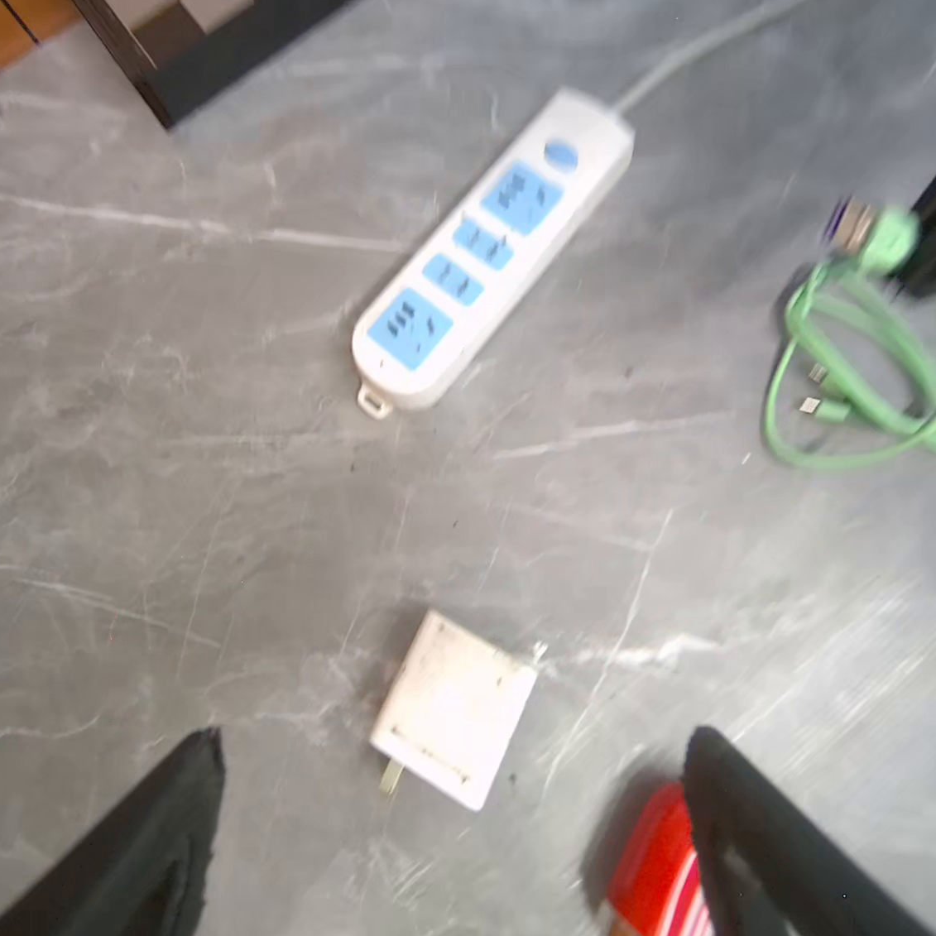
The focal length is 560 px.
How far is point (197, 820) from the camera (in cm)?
8.3
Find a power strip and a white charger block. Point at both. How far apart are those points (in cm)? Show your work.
Power strip: pixel (453, 294), depth ~ 28.3 cm
White charger block: pixel (458, 693), depth ~ 23.3 cm
Difference in the image plane ~ 16.9 cm
Depth difference = 28.3 - 23.3 = 5.0 cm
Distance = sqrt(difference in the image plane**2 + depth difference**2) = sqrt(16.9**2 + 5.0**2) = 17.6 cm
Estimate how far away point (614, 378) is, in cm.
29.5
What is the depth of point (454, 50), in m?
0.361
